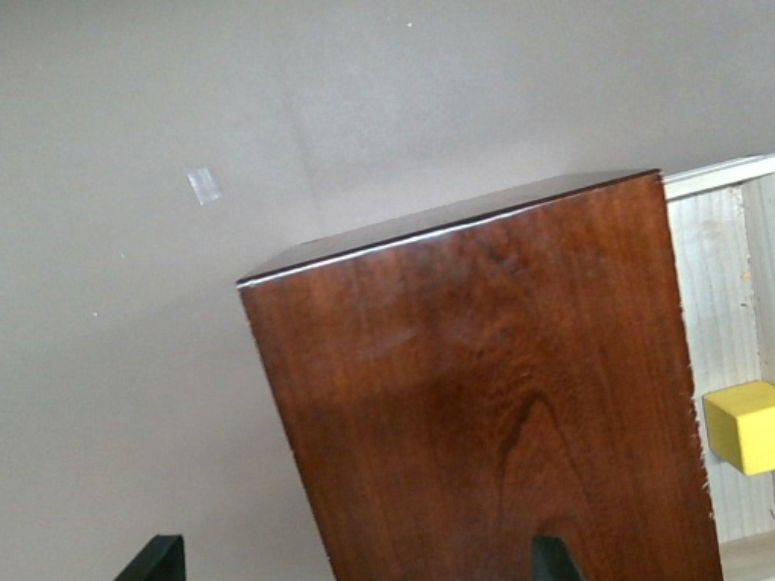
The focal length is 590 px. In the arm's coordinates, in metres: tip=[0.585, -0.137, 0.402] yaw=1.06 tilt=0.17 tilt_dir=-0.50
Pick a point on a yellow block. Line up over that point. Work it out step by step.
Yellow block: pixel (753, 419)
Going straight down, the gripper lands at: (377, 347)
Offset right in the picture ≈ 0.267 m
Offset up in the picture ≈ -0.073 m
Picture right, in the arm's axes = (cos(yaw), sin(yaw)) = (cos(1.06), sin(1.06)) = (0.489, 0.872)
Picture up, in the arm's axes = (-sin(yaw), cos(yaw)) = (-0.872, 0.489)
Move = offset right · picture right + offset up · picture up = 0.267 · (0.489, 0.872) + (-0.073) · (-0.872, 0.489) = (0.194, 0.197) m
Goal = tip + move = (0.585, -0.137) + (0.194, 0.197) = (0.779, 0.060) m
Distance to move = √(0.194² + 0.197²) = 0.276 m
Lined up before moving (within 0.02 m)? 0.276 ≥ 0.02, so no
